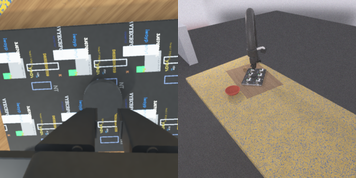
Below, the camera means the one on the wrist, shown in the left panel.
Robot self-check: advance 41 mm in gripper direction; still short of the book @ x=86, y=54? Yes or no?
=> Yes.
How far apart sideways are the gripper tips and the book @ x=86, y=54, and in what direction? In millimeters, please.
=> 18 mm left.
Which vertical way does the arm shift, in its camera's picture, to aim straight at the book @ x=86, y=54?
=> Up.
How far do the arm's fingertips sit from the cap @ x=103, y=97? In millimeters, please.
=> 56 mm.
